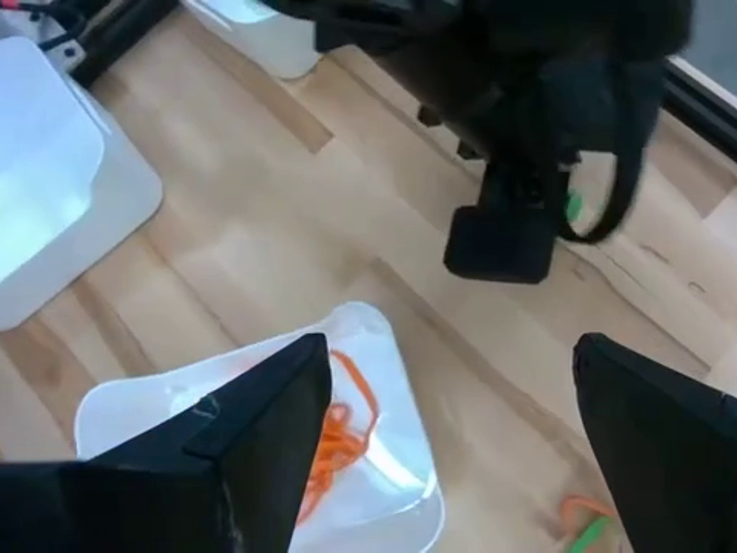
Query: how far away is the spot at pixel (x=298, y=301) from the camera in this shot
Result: 0.379 m
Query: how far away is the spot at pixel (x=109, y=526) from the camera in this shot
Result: 0.041 m
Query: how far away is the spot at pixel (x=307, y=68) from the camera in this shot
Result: 0.417 m
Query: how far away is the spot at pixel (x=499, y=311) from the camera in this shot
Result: 0.348 m
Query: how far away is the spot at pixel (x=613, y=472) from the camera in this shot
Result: 0.087 m
